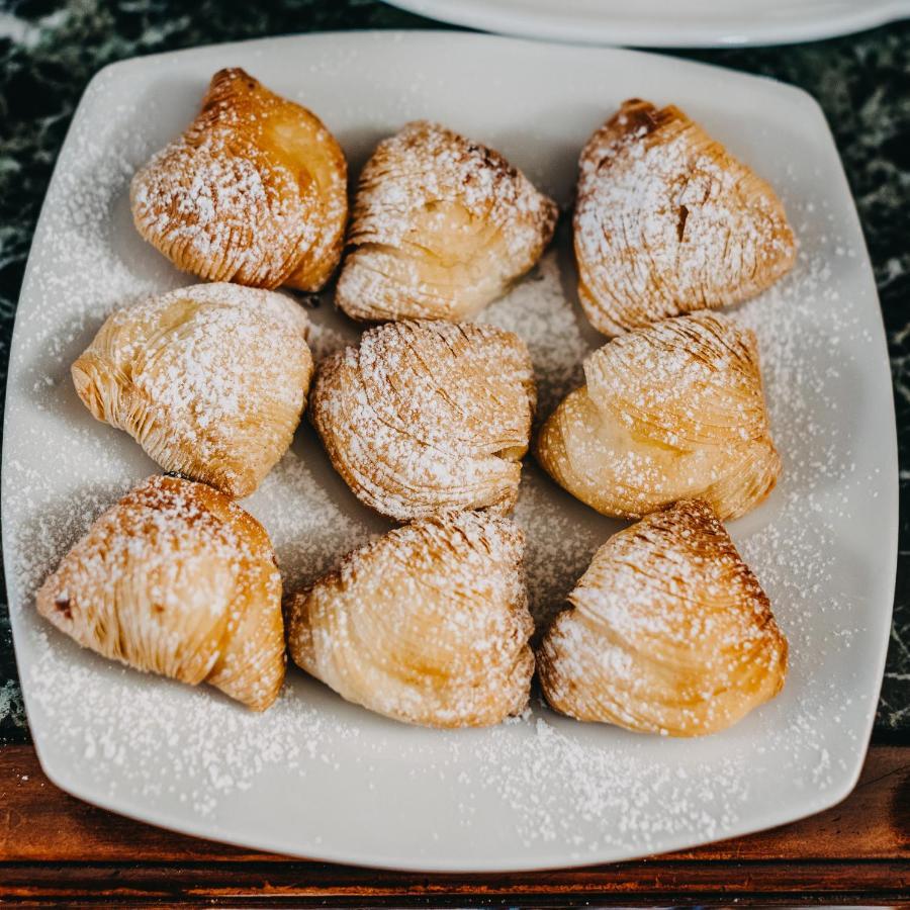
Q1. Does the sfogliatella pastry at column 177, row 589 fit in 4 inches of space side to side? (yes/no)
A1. Yes

